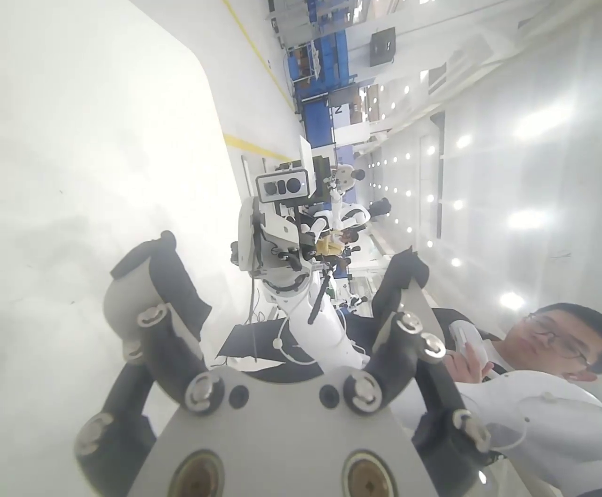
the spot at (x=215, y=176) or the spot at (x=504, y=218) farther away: spot at (x=504, y=218)
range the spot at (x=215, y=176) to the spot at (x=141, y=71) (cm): 20
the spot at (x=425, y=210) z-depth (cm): 623
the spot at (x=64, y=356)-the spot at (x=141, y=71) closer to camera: spot at (x=64, y=356)
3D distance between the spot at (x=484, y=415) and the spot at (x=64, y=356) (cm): 57
